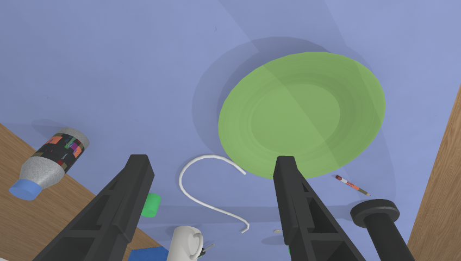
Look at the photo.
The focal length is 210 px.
Input: The bottle sits on which side of the fingers, left or right?
Output: left
Input: What is the projected distance from the fingertips to the cylinder along the approach direction? Answer in centimeters. Round it. Write numbers in words.
Output: fifteen centimetres
Input: Which one is closer to the fingertips here, the pencil or the plate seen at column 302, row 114?
Output: the plate
Input: Figure out whether the cylinder lies left or right of the hand.
Output: left
